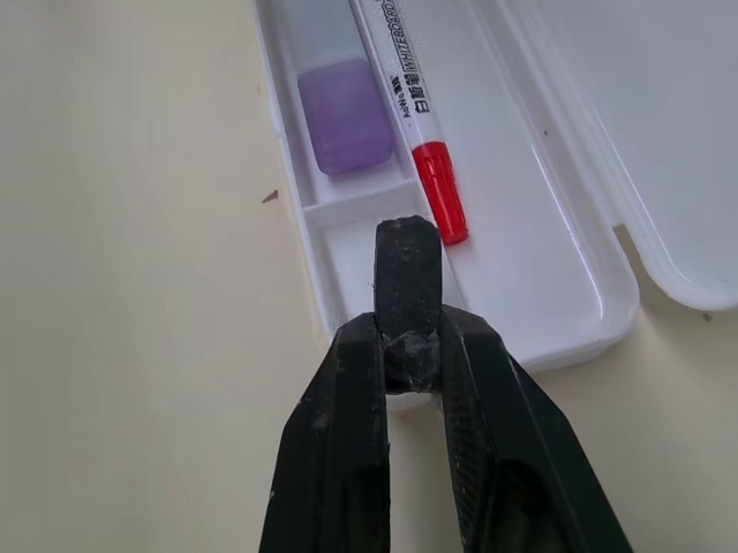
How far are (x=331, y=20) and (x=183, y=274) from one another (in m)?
0.108

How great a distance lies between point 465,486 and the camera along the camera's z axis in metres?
0.073

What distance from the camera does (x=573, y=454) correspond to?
0.061 m

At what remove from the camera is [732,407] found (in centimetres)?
12.7

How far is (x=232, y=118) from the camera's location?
0.171m

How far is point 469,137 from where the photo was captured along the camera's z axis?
15.2cm

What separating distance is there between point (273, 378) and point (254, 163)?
0.078 meters

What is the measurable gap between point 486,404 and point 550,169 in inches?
4.15

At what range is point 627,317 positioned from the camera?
0.413ft

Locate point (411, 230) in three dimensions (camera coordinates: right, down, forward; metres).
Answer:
(0.010, -0.010, 0.098)

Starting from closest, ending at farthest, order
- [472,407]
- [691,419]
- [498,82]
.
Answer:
[472,407], [691,419], [498,82]

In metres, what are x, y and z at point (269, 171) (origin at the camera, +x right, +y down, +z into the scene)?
(-0.033, -0.038, 0.163)

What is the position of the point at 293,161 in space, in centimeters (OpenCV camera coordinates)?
(-2.4, -4.0, 15.5)

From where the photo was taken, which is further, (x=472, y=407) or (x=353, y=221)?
(x=353, y=221)

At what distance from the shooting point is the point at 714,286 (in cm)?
11.6

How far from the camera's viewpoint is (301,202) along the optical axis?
5.95 inches

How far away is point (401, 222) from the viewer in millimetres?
99

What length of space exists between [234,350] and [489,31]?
14.6 cm

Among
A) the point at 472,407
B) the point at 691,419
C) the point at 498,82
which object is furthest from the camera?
the point at 498,82

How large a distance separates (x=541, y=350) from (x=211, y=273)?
0.349 feet

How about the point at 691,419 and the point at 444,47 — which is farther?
the point at 444,47

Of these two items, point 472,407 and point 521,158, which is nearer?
point 472,407

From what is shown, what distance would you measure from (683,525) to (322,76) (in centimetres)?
17.1
